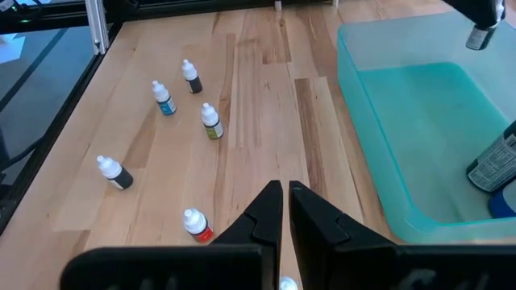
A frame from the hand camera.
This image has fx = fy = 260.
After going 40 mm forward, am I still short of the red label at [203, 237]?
Yes.

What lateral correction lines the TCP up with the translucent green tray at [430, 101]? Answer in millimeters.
Around 197 mm right.

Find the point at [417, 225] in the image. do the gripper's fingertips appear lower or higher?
In the image, the gripper's fingertips appear higher than the point at [417, 225].

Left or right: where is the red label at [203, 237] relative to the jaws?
For the red label at [203, 237], it's left.

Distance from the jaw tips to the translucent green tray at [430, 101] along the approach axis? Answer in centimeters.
22.4 cm more.

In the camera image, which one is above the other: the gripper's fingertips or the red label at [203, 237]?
In the camera image, the gripper's fingertips are above the red label at [203, 237].

